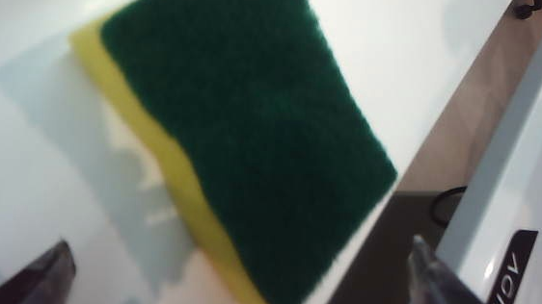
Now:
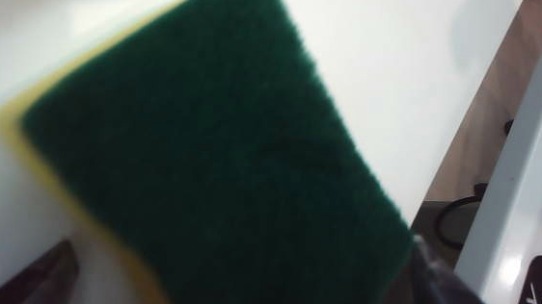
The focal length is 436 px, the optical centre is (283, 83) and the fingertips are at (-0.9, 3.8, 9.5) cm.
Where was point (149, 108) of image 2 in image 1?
[186, 36]
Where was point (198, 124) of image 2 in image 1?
[222, 54]
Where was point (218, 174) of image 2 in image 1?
[236, 96]
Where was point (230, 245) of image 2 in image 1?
[244, 155]
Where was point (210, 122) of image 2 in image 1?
[231, 54]
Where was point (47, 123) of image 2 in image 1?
[118, 33]
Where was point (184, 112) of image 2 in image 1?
[212, 43]
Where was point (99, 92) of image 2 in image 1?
[152, 18]
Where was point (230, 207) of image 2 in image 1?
[245, 125]
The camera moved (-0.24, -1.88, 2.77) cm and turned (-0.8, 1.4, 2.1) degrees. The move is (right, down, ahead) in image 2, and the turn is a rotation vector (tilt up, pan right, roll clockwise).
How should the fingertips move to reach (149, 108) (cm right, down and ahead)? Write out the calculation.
Match in image 1: (186, 36)
Lens distortion: small
With the camera's turn undone = (186, 36) rotated by (0.8, -1.4, -2.1) degrees = (173, 33)
Parallax in y = 33 - 108 = -75 px
Pixels from centre = 33 - 83 = -50 px
Depth = (focal length * move down - pixels from centre * move ahead) / parallax = (436 * (-1.88) - (-50) * 2.77) / (-75) = (-819.68 - (-138.5)) / (-75) = -681.18 / (-75) = 9.1 cm
Right of the camera = (x - centre x) * depth / focal length = (149 - 283) * 9.1 / 436 = -2.8 cm
Down from the camera = (y - centre y) * depth / focal length = (108 - 83) * 9.1 / 436 = 0.5 cm
From the fingertips = (right, down, depth) - fingertips = (-2.8, 0.5, 9.1) - (-0.9, 3.8, 9.5) = (-1.9, -3.3, -0.4) cm
Between the fingers? no
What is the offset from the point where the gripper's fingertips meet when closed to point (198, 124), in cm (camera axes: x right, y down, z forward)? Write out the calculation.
Match in image 1: (222, 54)
Lens distortion: small
With the camera's turn undone = (222, 54) rotated by (0.8, -1.4, -2.1) degrees = (210, 50)
Parallax in y = 50 - 124 = -74 px
Pixels from centre = 50 - 83 = -33 px
Depth = (focal length * move down - pixels from centre * move ahead) / parallax = (436 * (-1.88) - (-33) * 2.77) / (-74) = (-819.68 - (-91.41)) / (-74) = -728.27 / (-74) = 9.8 cm
Right of the camera = (x - centre x) * depth / focal length = (198 - 283) * 9.8 / 436 = -1.9 cm
Down from the camera = (y - centre y) * depth / focal length = (124 - 83) * 9.8 / 436 = 0.9 cm
From the fingertips = (right, down, depth) - fingertips = (-1.9, 0.9, 9.8) - (-0.9, 3.8, 9.5) = (-1.0, -2.9, 0.3) cm
Between the fingers? no
